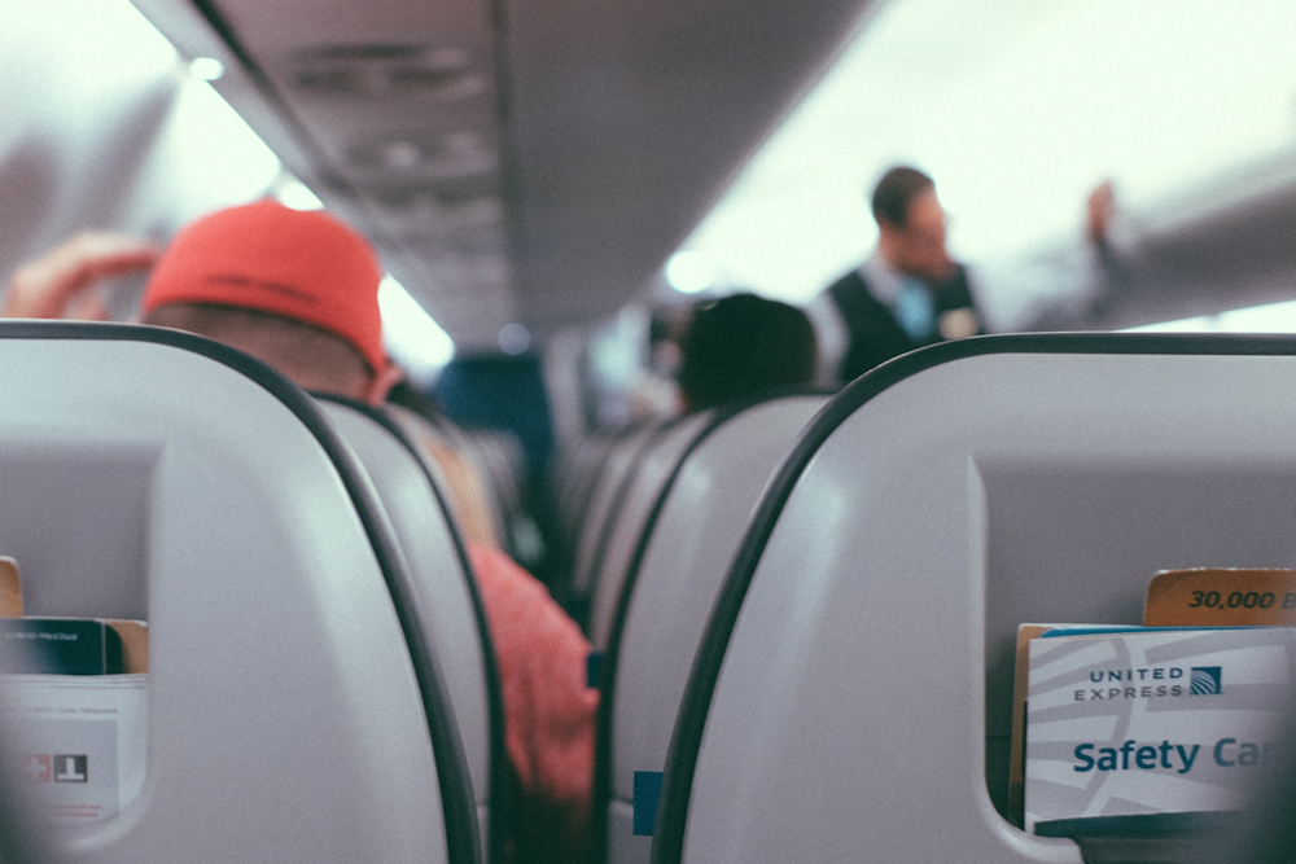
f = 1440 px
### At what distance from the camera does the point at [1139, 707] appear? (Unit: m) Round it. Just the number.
1.5

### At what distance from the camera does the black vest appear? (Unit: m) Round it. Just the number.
3.2

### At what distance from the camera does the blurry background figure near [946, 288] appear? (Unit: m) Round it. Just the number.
3.4

